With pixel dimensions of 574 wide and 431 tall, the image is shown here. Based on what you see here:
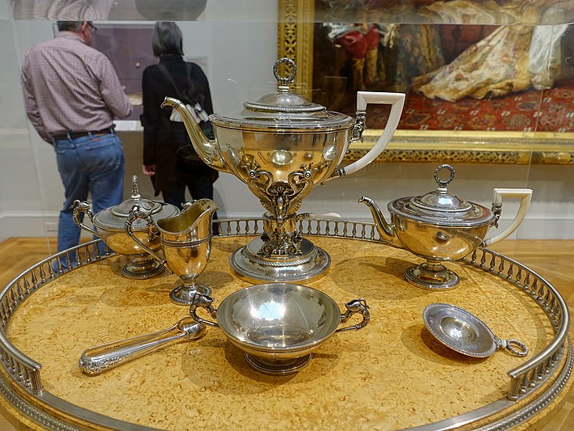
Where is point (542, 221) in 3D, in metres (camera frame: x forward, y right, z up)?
(1.83, 1.04, -0.02)

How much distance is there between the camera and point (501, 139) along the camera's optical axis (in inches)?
67.5

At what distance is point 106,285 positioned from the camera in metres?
0.75

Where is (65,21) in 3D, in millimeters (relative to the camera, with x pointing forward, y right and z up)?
(1462, -709, 622)

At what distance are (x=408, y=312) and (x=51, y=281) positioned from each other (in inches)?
23.0

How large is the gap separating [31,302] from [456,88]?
152cm

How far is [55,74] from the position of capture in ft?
4.49

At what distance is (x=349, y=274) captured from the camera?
0.80m

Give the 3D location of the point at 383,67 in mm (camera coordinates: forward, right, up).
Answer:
(1608, 345, 526)

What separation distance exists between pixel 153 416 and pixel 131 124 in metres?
1.29

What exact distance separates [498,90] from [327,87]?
2.14ft

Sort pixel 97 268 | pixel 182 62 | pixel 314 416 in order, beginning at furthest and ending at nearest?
pixel 182 62 > pixel 97 268 > pixel 314 416

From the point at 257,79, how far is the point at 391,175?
611 millimetres

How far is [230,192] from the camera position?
1.72 m

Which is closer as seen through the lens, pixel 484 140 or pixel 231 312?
pixel 231 312

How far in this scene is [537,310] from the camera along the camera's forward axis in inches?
27.0

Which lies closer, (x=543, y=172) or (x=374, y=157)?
(x=374, y=157)

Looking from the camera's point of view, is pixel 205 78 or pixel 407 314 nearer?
pixel 407 314

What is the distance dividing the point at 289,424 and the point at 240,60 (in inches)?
53.1

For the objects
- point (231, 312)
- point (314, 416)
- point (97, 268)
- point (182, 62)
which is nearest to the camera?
point (314, 416)

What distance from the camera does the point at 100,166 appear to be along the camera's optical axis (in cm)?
151

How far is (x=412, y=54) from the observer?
5.22ft

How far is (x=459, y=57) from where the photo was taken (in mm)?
1616
